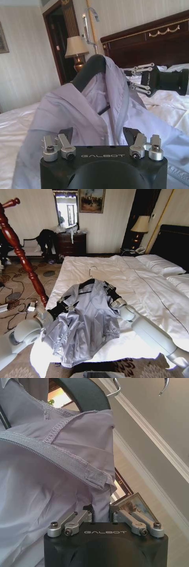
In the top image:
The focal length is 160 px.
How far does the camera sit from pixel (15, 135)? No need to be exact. Estimated at 3 ft.
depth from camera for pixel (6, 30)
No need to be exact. Roughly 11 ft from the viewpoint.
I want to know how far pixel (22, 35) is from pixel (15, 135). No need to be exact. Approximately 10 ft.
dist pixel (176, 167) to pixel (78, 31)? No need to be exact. That's roughly 10 ft.
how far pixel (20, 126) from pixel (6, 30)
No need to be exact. Roughly 10 ft.
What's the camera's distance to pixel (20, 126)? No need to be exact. The depth is 4 ft.
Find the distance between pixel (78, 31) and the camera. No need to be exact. The depth is 10 ft.
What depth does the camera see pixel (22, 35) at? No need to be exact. I'd estimate 11 ft.
